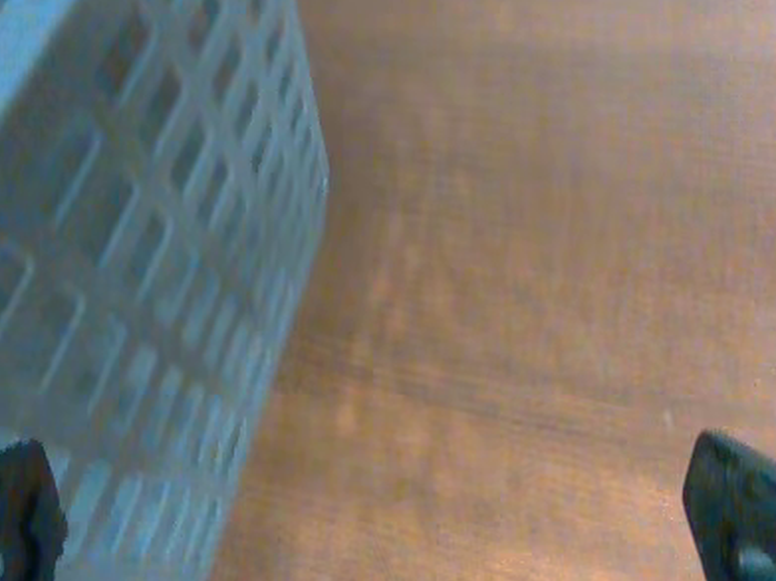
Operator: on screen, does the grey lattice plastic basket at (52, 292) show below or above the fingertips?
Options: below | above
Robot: above
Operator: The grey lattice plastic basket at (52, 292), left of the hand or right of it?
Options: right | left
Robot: left
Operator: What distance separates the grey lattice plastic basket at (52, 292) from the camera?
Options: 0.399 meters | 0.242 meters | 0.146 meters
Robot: 0.146 meters
